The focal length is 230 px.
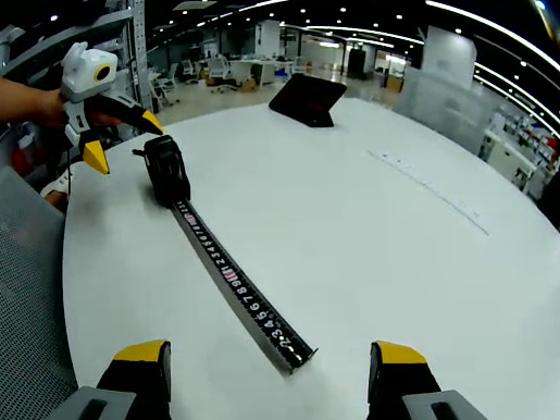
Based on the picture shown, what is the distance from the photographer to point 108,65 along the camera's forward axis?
0.653 feet

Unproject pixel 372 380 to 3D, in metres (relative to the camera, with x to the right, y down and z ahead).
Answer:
(0.041, 0.072, 0.073)

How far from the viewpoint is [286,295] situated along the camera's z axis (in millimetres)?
200

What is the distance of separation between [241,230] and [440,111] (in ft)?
3.79

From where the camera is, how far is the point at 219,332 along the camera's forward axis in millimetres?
166

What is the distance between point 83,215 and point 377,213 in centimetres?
44.7

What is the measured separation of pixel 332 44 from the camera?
476.9 cm

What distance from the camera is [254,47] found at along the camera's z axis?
4.75 metres

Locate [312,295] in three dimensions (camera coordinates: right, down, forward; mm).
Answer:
(31, 79, 202)

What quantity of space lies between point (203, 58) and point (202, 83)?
32.66 inches

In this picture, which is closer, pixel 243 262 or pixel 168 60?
pixel 243 262

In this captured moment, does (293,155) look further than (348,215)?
Yes

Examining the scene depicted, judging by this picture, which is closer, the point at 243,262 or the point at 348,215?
the point at 243,262

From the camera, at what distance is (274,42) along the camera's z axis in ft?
15.42

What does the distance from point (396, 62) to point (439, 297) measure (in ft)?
21.52

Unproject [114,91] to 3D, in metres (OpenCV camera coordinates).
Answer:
(-0.249, -0.190, 0.253)

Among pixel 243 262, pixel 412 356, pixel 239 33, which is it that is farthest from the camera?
pixel 239 33

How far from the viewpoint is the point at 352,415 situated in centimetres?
11.6

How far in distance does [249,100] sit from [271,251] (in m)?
3.73

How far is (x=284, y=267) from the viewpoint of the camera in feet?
0.74

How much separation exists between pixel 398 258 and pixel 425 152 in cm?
45.9

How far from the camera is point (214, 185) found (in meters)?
0.33

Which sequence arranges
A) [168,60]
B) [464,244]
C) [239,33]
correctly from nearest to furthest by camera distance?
[464,244] < [168,60] < [239,33]
